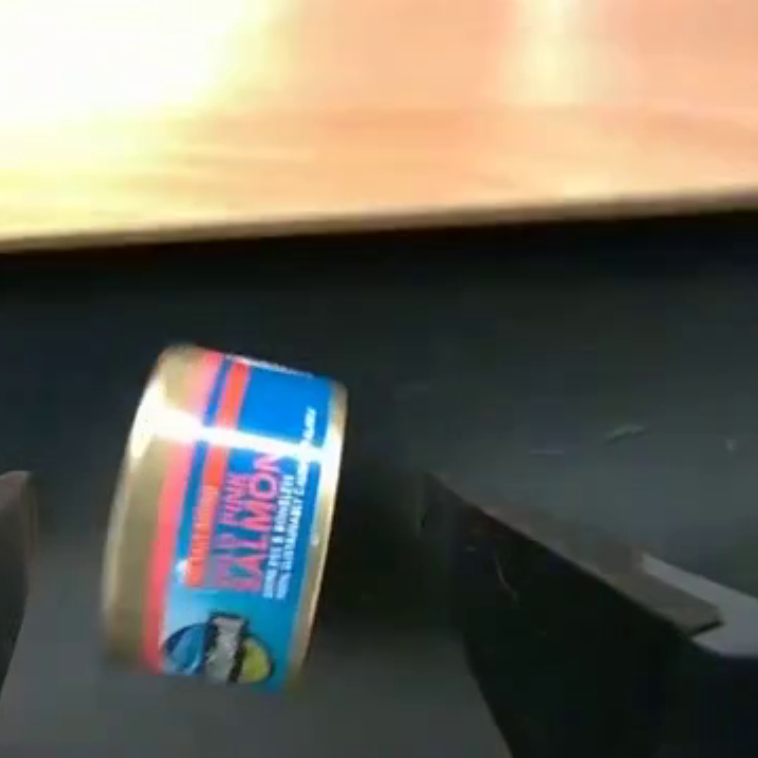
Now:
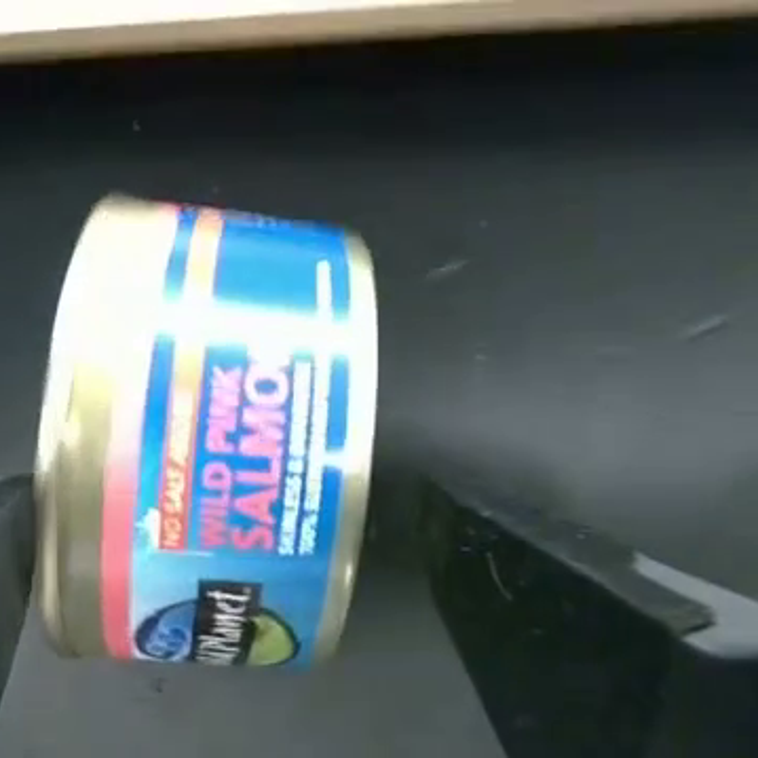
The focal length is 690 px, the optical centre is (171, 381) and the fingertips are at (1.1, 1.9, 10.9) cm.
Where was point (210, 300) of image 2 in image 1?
[234, 425]
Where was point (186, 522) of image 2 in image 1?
[204, 570]
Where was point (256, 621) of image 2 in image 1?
[245, 644]
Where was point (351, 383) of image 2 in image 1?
[319, 486]
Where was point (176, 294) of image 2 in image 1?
[211, 419]
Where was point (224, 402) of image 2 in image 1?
[235, 494]
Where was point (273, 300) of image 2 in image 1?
[276, 428]
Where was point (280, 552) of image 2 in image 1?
[264, 596]
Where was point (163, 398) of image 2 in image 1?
[197, 487]
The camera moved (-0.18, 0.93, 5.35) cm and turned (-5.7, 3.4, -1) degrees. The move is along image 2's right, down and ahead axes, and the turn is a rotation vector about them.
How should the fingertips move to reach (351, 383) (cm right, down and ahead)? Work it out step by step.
Same point in image 1: (319, 486)
Lens distortion: small
Without the rotation = (319, 486) rotated by (5.7, -3.4, 1) degrees = (274, 418)
Shift in x = 274 - 351 = -77 px
Pixels from centre = 274 - 171 = 103 px
Depth = (focal length · move right - pixels from centre · move ahead) / shift = (690 · (-0.18) - 103 · 5.35) / (-77) = (-124.2 - 551.05) / (-77) = -675.25 / (-77) = 8.8 cm
Right of the camera = (x - centre x) · depth / focal length = (351 - 171) · 8.8 / 690 = 2.3 cm
Down from the camera = (y - centre y) · depth / focal length = (383 - 381) · 8.8 / 690 = 0.0 cm
Offset = (right, down, depth) - fingertips = (2.3, 0.0, 8.8) - (1.1, 1.9, 10.9) = (1.2, -1.9, -2.1) cm
Would closing now pinch that exact spot? no
